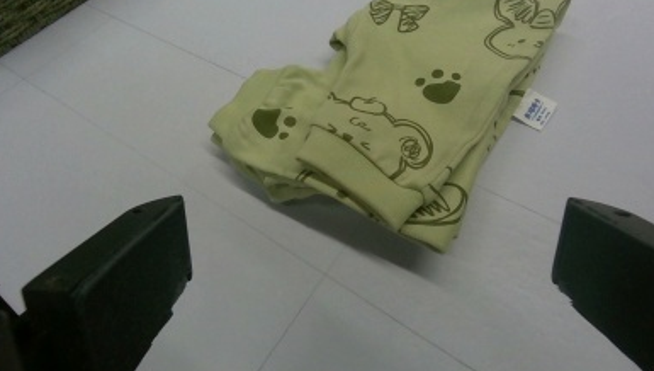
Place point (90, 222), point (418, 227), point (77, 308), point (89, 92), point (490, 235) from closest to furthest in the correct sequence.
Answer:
point (77, 308) → point (418, 227) → point (490, 235) → point (90, 222) → point (89, 92)

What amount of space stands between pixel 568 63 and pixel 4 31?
0.450 m

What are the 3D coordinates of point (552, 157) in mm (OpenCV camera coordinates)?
(138, -17, 220)

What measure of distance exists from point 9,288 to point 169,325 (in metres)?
0.101

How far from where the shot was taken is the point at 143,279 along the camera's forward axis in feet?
0.232

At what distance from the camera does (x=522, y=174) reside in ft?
0.711

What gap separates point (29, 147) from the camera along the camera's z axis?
0.873ft

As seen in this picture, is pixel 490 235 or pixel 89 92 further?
pixel 89 92

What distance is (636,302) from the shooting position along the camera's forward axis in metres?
0.069

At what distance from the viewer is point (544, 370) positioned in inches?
6.45

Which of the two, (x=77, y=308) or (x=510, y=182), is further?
(x=510, y=182)

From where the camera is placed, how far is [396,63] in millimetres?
244

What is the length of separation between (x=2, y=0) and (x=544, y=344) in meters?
0.453

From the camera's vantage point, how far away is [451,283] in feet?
0.618

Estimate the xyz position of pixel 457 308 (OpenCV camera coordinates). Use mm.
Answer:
(65, 61, 182)

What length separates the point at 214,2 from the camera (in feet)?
1.106

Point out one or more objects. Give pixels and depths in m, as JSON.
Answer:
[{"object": "garment", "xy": [400, 109], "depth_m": 0.217}, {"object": "white tag", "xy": [534, 109], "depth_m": 0.237}]

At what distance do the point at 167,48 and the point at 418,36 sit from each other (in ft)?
0.671
